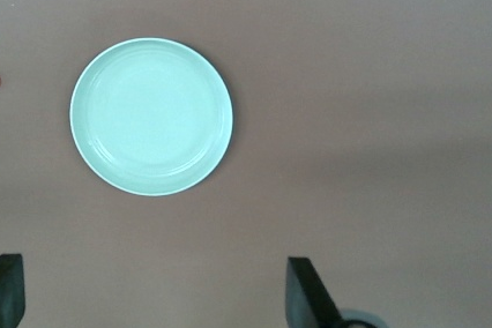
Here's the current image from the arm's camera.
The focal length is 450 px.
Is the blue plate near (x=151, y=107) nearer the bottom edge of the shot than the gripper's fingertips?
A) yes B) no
B
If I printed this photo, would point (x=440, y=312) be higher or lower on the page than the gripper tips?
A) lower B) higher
A
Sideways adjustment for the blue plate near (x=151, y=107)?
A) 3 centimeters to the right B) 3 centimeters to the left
B
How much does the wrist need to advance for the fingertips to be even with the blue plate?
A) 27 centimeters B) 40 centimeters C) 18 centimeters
B
